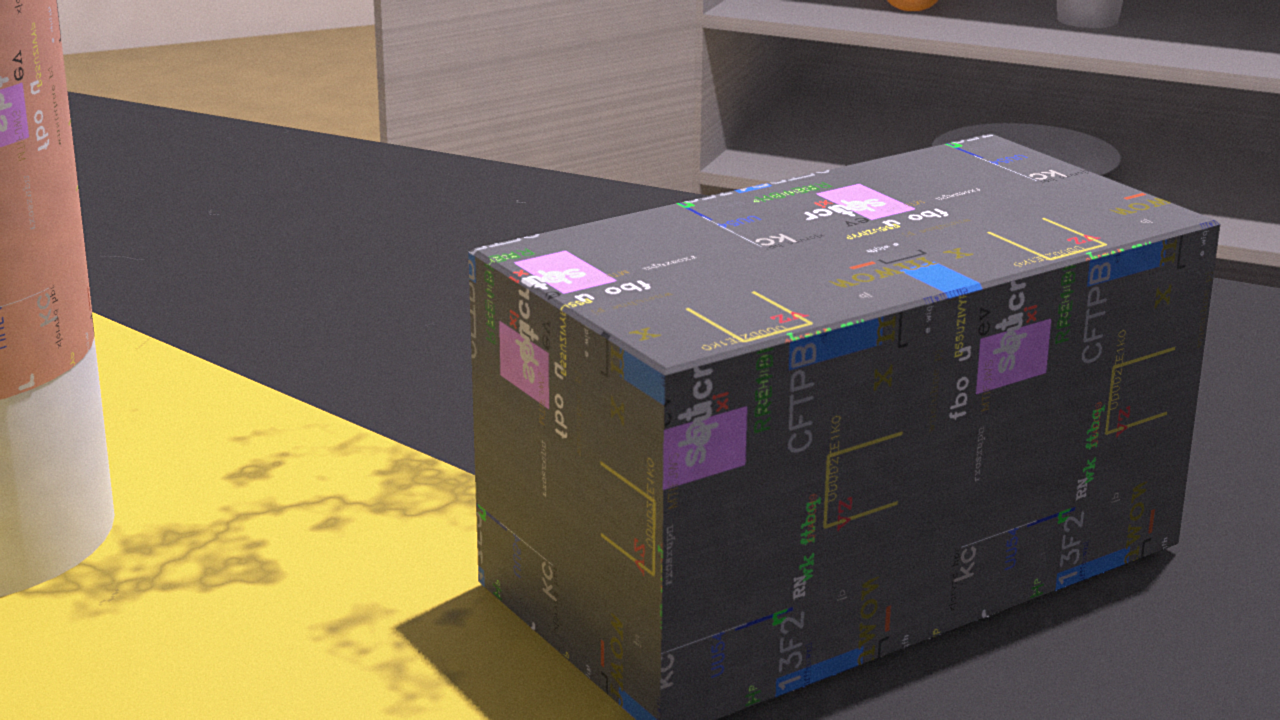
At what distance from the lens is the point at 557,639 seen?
36.8 cm

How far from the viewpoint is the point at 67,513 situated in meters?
0.392

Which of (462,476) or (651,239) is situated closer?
(651,239)

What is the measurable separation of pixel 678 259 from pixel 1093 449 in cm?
8.8

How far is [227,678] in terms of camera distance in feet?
1.187

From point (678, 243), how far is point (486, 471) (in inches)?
2.19

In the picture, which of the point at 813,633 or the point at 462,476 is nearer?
the point at 813,633

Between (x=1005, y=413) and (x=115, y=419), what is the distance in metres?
0.205

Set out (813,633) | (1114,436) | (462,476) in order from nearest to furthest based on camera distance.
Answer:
1. (813,633)
2. (1114,436)
3. (462,476)

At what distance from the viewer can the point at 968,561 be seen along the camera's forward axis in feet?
1.222

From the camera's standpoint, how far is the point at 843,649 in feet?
1.187

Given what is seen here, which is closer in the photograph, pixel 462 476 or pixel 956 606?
pixel 956 606

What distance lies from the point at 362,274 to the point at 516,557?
0.183m

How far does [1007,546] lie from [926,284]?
58 millimetres

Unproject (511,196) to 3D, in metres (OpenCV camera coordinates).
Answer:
(-0.038, -0.048, 0.597)

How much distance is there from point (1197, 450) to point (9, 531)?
25.0 cm

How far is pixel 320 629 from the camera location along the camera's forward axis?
0.377 m

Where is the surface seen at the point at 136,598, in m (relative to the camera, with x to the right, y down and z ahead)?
(-0.095, 0.045, 0.386)

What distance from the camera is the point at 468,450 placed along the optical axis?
0.447 m

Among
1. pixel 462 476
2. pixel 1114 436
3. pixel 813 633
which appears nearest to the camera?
pixel 813 633

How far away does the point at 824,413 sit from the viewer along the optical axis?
338 millimetres

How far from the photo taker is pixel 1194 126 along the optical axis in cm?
215.4

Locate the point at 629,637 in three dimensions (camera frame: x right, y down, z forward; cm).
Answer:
(-0.2, 4.7, 34.5)
